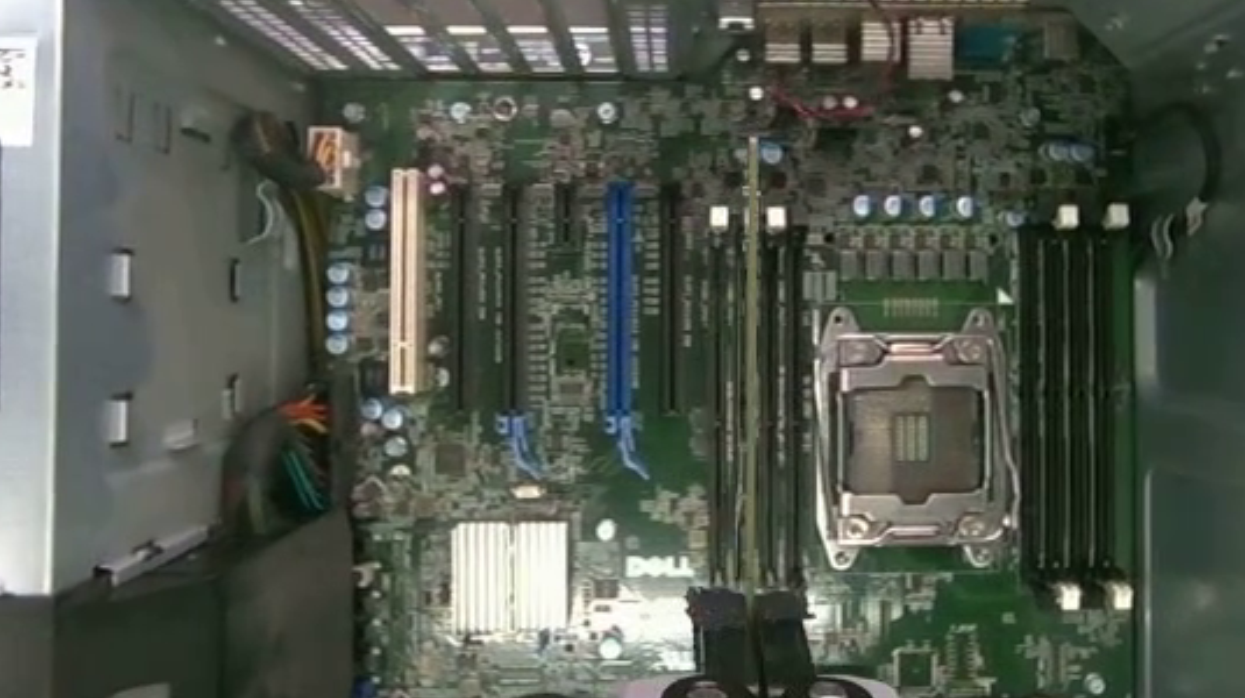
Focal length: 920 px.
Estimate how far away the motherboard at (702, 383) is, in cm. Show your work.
True size ≈ 30.5 cm
Edge pixels: (362, 393), (1129, 371)
Apparent size = √((1129 − 362)² + (393 − 371)²) = 767 px
Distance = focal length × true size ÷ apparent size = 920 × 30.5 ÷ 767 = 36.6 cm
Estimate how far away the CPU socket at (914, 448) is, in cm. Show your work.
True size ≈ 8.3 cm
Edge pixels: (911, 333), (918, 545)
Apparent size = √((918 − 911)² + (545 − 333)²) = 212 px
Distance = focal length × true size ÷ apparent size = 920 × 8.3 ÷ 212 = 36.0 cm
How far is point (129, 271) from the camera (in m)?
0.24
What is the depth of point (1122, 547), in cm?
36.6
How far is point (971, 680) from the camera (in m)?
0.36
